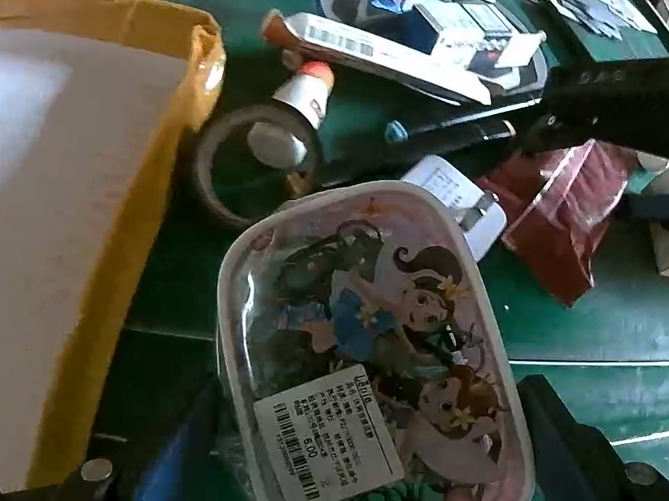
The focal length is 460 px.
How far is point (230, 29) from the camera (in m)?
0.253
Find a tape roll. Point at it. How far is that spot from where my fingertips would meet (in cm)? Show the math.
Where the fingertips would meet: pixel (365, 386), depth: about 13.1 cm
Tape roll: pixel (262, 186), depth: about 20.9 cm
Ahead = object depth - fingertip depth = 20.9 - 13.1 = 7.8 cm
Right of the fingertips: about -4.8 cm
Down from the fingertips: about -7.3 cm
Straight-line distance = sqrt(ahead^2 + right^2 + down^2) = sqrt(7.8^2 + (-4.8)^2 + (-7.3)^2) = 11.7 cm
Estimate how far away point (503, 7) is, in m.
0.363
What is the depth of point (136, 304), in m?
0.170
